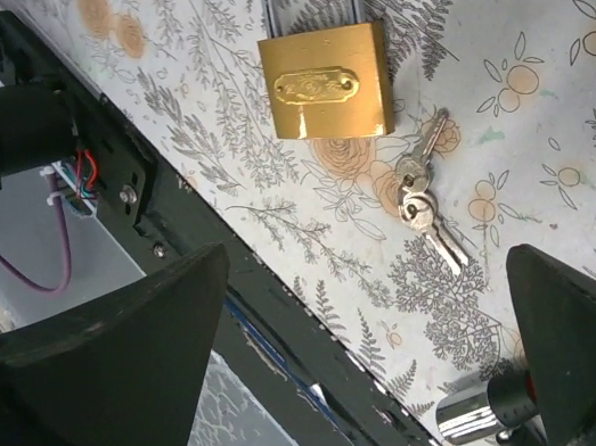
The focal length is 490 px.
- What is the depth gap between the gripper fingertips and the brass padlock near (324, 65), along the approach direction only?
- 10.7 cm
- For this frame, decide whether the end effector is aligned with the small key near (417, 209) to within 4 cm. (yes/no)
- no
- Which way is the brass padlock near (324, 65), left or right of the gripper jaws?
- left
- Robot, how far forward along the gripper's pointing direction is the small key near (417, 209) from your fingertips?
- 6.5 cm
